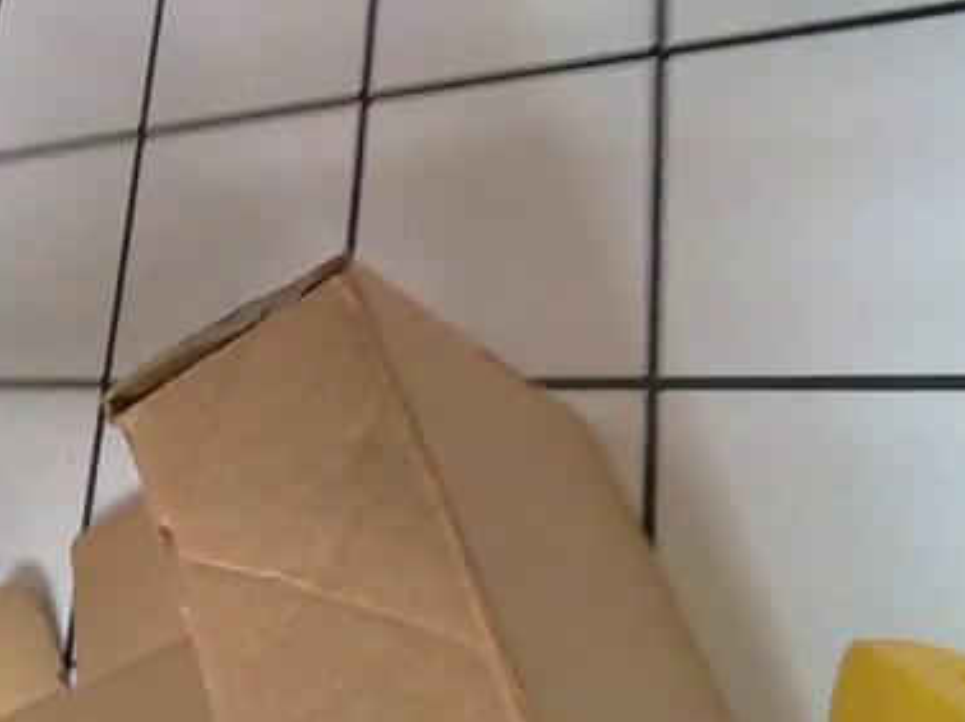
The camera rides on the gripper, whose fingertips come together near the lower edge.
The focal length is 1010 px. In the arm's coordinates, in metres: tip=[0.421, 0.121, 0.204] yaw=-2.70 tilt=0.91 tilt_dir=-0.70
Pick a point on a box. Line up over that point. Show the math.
Box: pixel (368, 656)
Where the gripper would land: (525, 695)
Gap right in the image ≈ -0.021 m
Gap up in the image ≈ 0.005 m
Image right, in the arm's axes = (cos(yaw), sin(yaw)) = (cos(-2.70), sin(-2.70)) = (-0.904, -0.427)
Image up, in the arm's axes = (-sin(yaw), cos(yaw)) = (0.427, -0.904)
Move = gap right · image right + gap up · image up = -0.021 · (-0.904, -0.427) + 0.005 · (0.427, -0.904) = (0.021, 0.004) m
Goal = tip + move = (0.421, 0.121) + (0.021, 0.004) = (0.442, 0.125) m
Distance to move = √(0.021² + 0.004²) = 0.021 m
Already lined up (within 0.02 m)? 0.021 ≥ 0.02, so no
